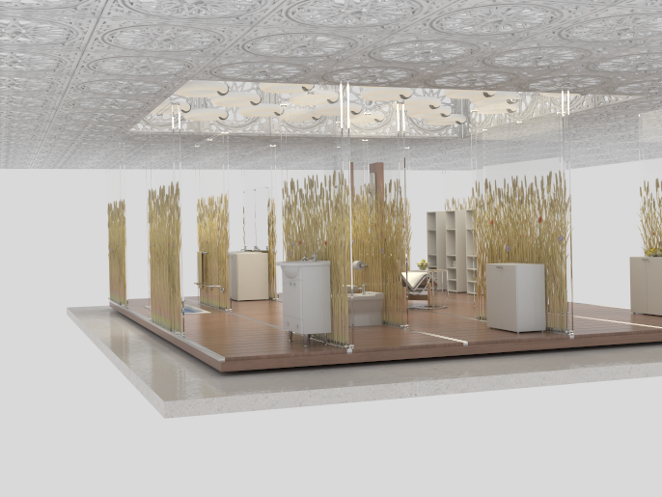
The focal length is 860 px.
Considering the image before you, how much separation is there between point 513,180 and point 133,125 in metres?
5.88

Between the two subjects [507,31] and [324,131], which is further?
[324,131]

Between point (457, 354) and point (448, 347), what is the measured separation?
13 centimetres

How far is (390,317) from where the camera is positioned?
33.2 ft

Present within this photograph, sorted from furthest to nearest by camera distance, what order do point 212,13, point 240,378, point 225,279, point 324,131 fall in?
point 225,279
point 324,131
point 240,378
point 212,13

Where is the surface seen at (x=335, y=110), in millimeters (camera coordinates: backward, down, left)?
(-8253, -1328, -40)

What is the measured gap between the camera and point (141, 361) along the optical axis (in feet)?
28.4

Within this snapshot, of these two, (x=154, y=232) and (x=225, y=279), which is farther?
(x=225, y=279)

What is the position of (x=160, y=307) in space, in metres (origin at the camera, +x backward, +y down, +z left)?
(-10.29, 0.72, 2.07)

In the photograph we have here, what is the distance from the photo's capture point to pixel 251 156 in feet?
50.1

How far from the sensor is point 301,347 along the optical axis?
8337mm

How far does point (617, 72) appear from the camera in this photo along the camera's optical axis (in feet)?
31.3

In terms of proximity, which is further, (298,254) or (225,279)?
(225,279)

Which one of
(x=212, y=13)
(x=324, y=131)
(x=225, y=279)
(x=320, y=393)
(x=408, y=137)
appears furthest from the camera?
(x=408, y=137)

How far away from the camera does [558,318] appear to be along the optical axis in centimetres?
925

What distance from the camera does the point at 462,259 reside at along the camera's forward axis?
50.8 ft

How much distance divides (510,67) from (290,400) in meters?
4.33

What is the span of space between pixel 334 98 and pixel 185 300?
723 cm

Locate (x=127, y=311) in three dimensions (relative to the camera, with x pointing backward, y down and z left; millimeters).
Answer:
(-13000, 969, 3126)

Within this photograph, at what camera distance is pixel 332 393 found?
7.07 metres

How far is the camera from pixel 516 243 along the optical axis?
9.91 m

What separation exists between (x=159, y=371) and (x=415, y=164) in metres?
14.5

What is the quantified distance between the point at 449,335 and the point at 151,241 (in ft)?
13.2
